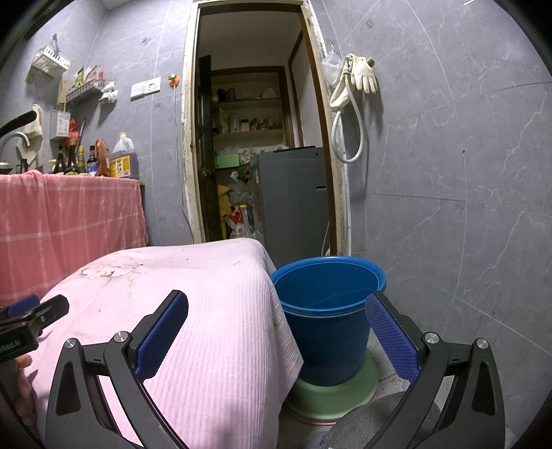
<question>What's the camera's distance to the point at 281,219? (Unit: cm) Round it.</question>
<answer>135 cm</answer>
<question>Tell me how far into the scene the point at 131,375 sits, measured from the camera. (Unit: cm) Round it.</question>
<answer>4 cm</answer>
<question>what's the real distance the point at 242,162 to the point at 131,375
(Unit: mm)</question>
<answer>2099 mm</answer>
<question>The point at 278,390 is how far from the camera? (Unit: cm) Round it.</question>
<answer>23 cm</answer>
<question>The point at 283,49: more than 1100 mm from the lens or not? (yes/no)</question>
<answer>yes</answer>
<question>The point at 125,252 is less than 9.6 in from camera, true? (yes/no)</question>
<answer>no</answer>
